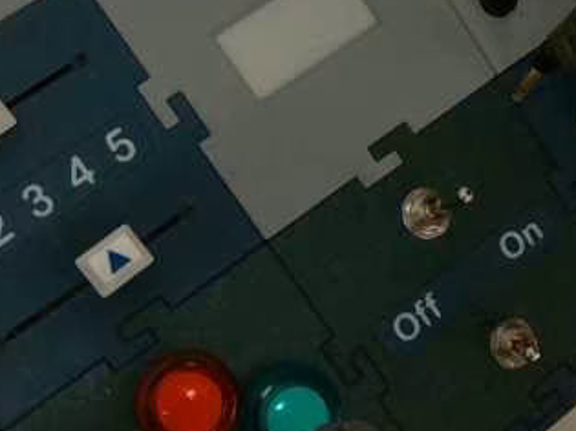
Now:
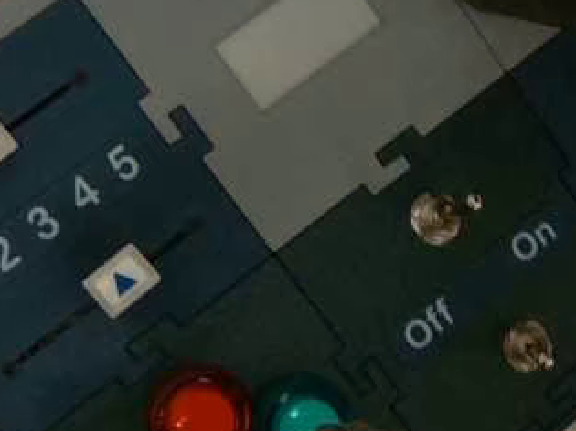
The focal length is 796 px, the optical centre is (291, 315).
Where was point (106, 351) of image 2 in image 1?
[96, 331]
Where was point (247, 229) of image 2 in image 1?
[241, 215]
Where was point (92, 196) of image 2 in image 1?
[88, 176]
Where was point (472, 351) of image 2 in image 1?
[459, 346]
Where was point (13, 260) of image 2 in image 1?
[6, 236]
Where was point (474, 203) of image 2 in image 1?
[465, 196]
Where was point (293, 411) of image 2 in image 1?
[281, 400]
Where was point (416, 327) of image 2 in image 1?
[404, 321]
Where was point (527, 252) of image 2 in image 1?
[514, 251]
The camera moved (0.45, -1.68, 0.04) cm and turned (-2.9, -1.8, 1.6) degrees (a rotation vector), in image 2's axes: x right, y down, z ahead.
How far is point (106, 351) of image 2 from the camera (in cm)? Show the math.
Match in image 1: (96, 331)
Lens distortion: small
Corrected for the turn = (96, 331) rotated by (2.9, 1.8, -1.6) degrees = (122, 296)
Parallax in y = 296 - 351 = -55 px
Pixels from centre = 296 - 315 = -19 px
Depth = (focal length * move down - pixels from centre * move ahead) / parallax = (796 * (-1.68) - (-19) * 0.04) / (-55) = (-1337.28 - (-0.76)) / (-55) = -1336.52 / (-55) = 24.3 cm
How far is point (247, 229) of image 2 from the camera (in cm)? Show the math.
Match in image 1: (241, 215)
Lens distortion: small
Corrected for the turn = (241, 215) rotated by (2.9, 1.8, -1.6) degrees = (262, 175)
Parallax in y = 175 - 229 = -54 px
Pixels from centre = 175 - 315 = -140 px
Depth = (focal length * move down - pixels from centre * move ahead) / parallax = (796 * (-1.68) - (-140) * 0.04) / (-54) = (-1337.28 - (-5.6)) / (-54) = -1331.68 / (-54) = 24.7 cm
